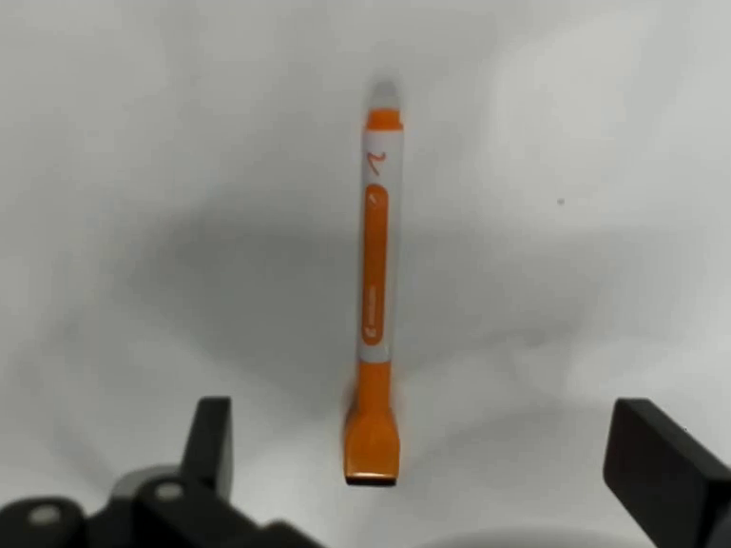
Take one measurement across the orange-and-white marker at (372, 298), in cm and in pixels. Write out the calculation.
Actual size ≈ 12.9 cm
Opposite edges: (370, 485), (375, 83)
Apparent size = √((375 − 370)² + (485 − 83)²) = 402 px
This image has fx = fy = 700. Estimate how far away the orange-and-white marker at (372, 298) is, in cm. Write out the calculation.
Distance = focal length × actual size ÷ apparent size = 700 × 12.9 ÷ 402 = 22.5 cm
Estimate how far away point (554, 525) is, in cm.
24.9
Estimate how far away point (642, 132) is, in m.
0.195
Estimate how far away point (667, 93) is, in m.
0.191
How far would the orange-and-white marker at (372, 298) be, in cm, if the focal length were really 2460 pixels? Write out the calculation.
Distance = focal length × actual size ÷ apparent size = 2460 × 12.9 ÷ 402 = 78.9 cm
